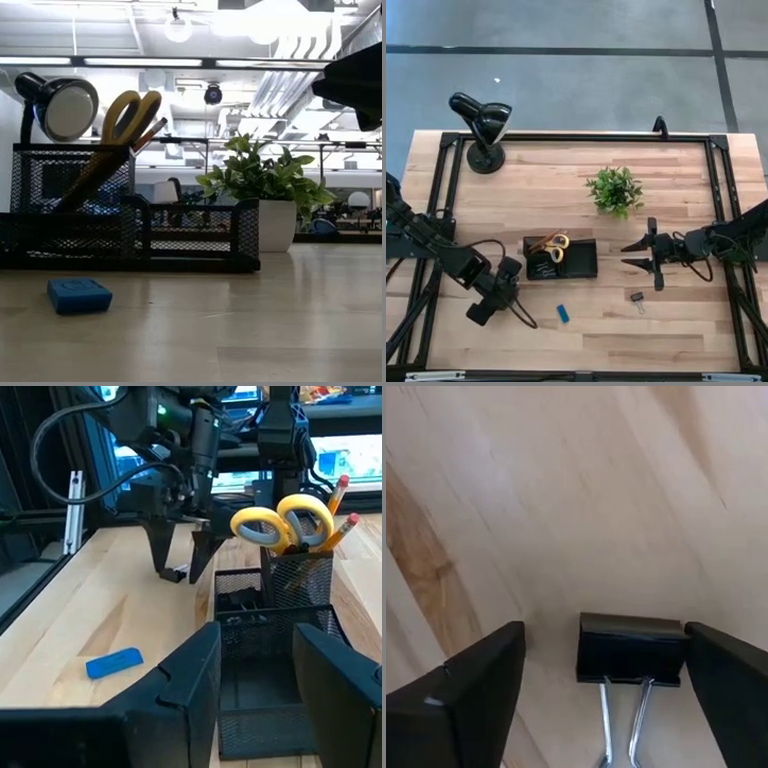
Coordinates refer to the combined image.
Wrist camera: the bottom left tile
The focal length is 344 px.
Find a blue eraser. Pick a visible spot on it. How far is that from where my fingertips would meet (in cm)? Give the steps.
Where the fingertips would meet: pixel (260, 636), depth ≈ 10.9 cm
Blue eraser: pixel (113, 663), depth ≈ 32.4 cm
Forward = object depth − fingertip depth = 32.4 − 10.9 = 21.5 cm
Right of the fingertips ≈ -11.9 cm
Down from the fingertips ≈ 6.2 cm
Straight-line distance = √(forward² + right² + down²) = √(21.5² + (-11.9)² + 6.2²) = 25.3 cm
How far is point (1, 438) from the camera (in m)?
2.201
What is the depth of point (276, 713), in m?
0.216
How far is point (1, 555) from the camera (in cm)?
238.3
